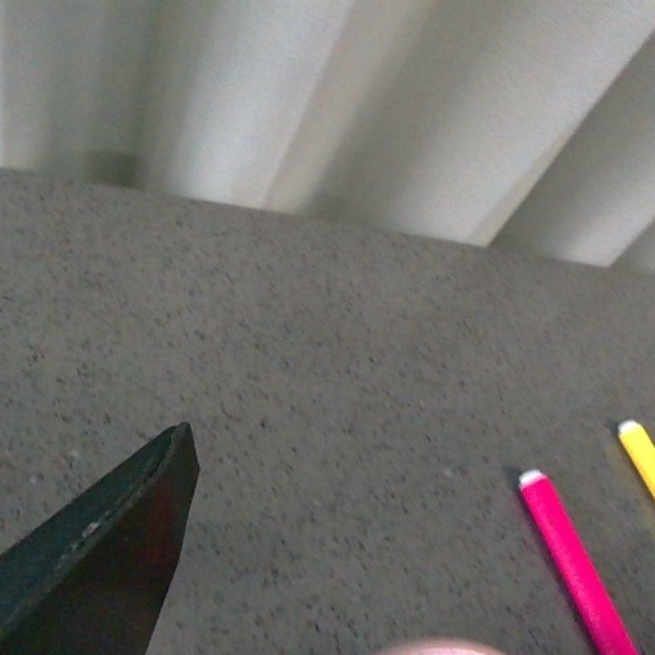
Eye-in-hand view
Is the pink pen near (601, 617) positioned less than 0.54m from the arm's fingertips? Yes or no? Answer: Yes.
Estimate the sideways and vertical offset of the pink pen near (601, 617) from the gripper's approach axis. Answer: Right: 0.093m / down: 0.192m.
